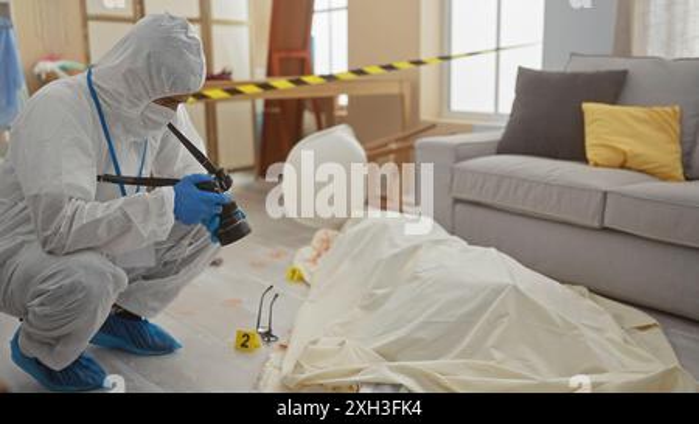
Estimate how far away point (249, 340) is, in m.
2.096
